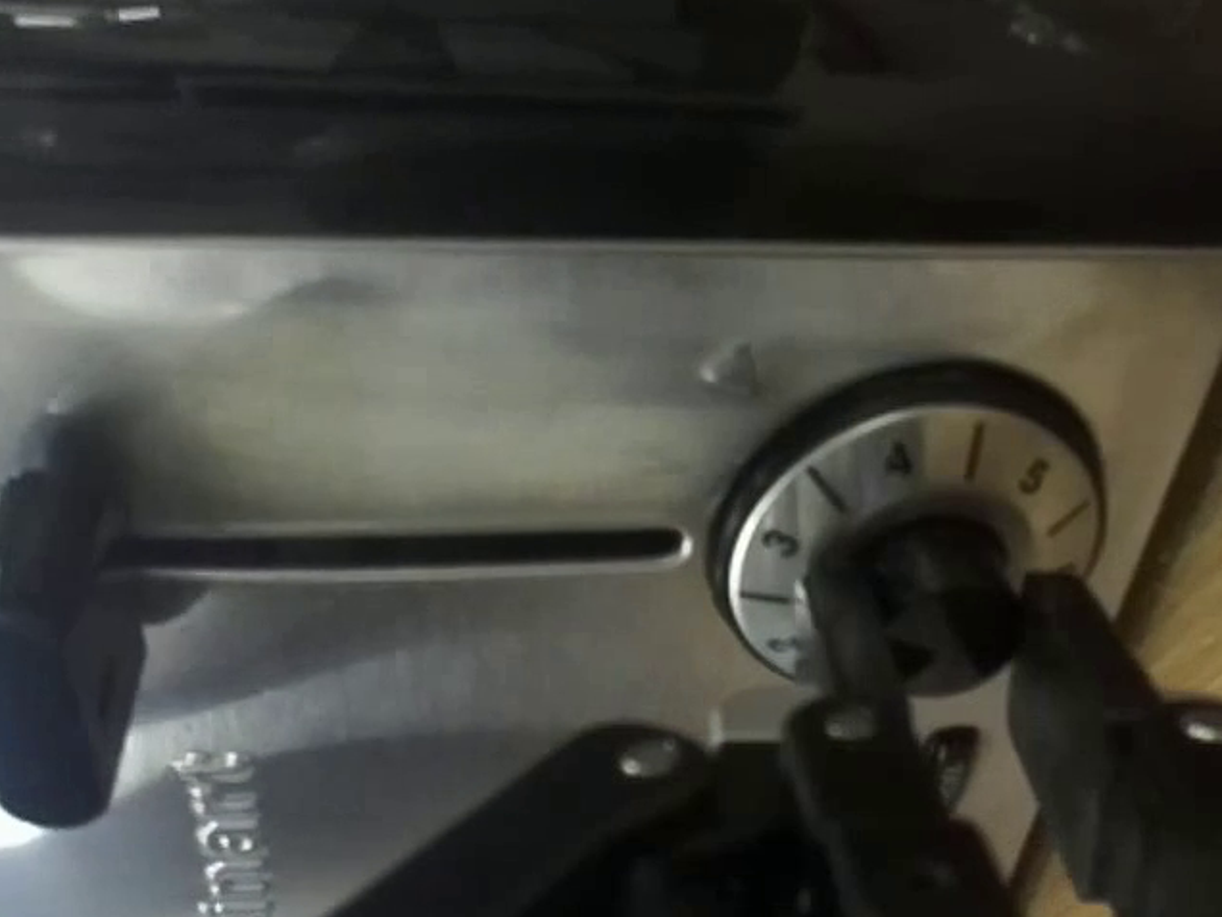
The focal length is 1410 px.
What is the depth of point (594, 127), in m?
0.136
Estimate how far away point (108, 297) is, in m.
0.136
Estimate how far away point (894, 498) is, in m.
0.159
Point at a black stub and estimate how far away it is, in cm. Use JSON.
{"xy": [50, 650], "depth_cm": 13.2}
